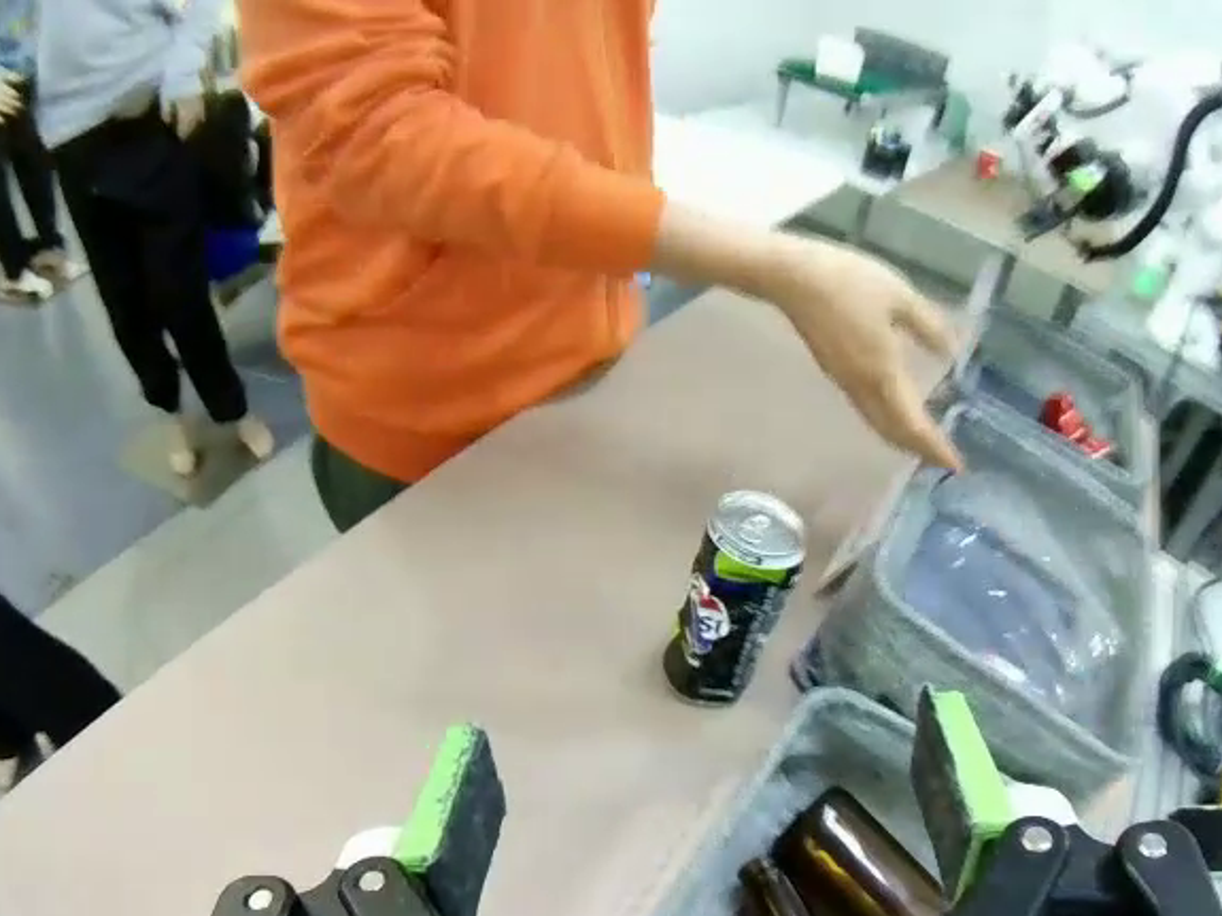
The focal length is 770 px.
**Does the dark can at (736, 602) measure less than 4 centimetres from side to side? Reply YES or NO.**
NO

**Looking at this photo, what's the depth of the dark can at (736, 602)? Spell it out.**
forty-two centimetres

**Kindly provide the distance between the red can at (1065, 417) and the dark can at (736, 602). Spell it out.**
fifty-five centimetres

